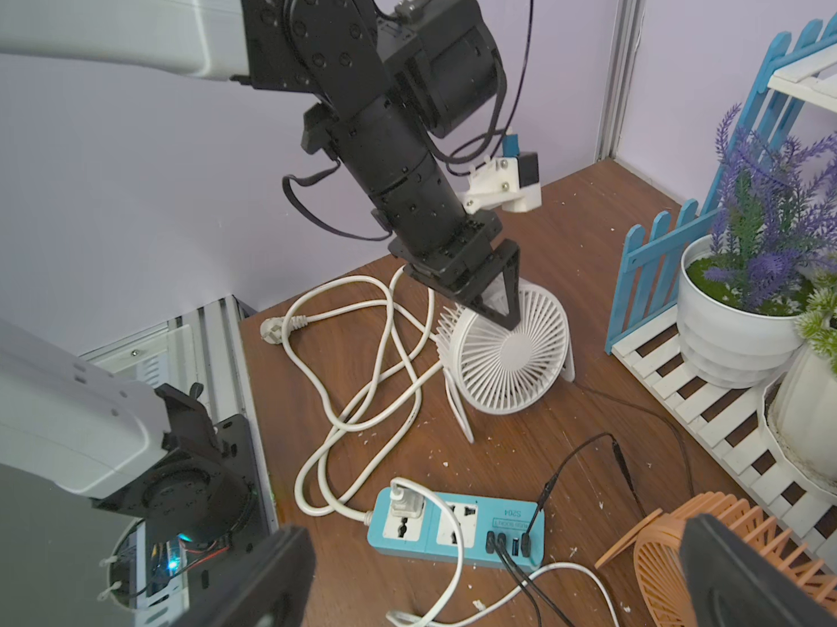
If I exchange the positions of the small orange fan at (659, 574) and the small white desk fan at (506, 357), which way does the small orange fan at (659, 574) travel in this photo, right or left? left
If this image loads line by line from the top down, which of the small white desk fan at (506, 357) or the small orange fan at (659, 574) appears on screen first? the small white desk fan
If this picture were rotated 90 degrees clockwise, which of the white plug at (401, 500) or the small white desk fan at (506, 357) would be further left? the white plug
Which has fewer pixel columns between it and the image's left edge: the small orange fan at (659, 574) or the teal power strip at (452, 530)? the teal power strip
